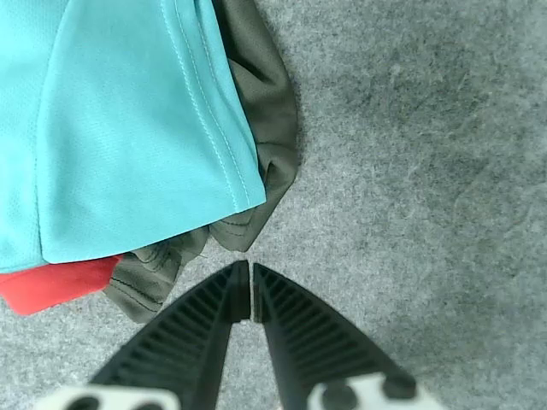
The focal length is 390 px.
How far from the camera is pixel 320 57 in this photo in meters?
0.215

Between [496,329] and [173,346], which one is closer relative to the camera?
[173,346]

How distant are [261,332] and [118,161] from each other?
14.5 cm

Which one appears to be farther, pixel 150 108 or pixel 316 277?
pixel 316 277

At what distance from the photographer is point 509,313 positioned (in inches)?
9.60

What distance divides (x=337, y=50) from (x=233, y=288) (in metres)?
0.154

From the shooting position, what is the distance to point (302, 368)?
0.278 ft

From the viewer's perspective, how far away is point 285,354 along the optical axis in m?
0.091

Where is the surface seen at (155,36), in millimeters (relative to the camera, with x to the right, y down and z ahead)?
(-51, -74, 170)

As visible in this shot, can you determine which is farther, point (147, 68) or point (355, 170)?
point (355, 170)

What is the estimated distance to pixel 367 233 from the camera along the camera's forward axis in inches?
9.27

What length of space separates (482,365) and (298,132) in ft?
0.632

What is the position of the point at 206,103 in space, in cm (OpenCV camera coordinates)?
(-3.1, -4.8, 18.2)

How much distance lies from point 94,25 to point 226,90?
2.42 inches

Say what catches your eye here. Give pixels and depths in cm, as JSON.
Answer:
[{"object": "red shirt", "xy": [50, 286], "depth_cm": 16.6}]

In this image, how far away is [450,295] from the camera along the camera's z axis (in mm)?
243

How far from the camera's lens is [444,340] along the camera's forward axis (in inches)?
9.82

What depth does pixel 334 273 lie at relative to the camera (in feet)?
0.793
